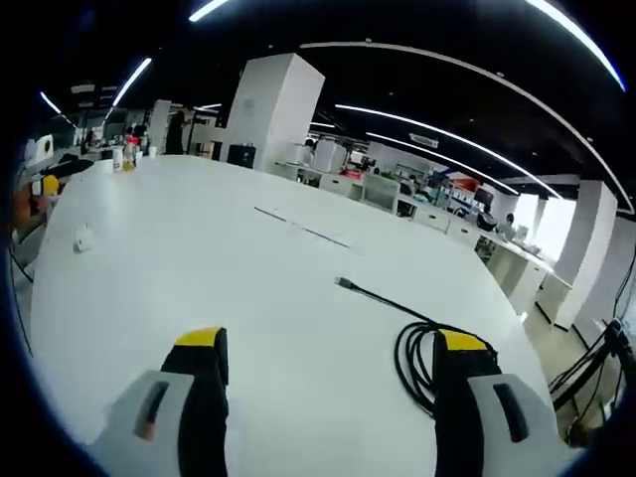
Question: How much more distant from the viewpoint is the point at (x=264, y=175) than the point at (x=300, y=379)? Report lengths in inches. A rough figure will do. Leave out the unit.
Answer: 39

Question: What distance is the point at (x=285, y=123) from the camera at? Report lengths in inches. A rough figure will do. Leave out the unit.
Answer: 113

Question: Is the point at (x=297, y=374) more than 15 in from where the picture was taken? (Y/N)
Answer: N.

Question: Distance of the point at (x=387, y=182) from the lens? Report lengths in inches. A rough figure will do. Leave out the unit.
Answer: 78

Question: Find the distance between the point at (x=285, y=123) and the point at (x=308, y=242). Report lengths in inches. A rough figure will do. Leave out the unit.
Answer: 125

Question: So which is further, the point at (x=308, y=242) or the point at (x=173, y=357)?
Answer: point at (x=308, y=242)

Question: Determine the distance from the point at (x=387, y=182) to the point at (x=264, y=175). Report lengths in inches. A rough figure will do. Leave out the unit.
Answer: 51

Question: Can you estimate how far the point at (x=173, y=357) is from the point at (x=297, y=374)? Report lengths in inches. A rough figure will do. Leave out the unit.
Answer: 5

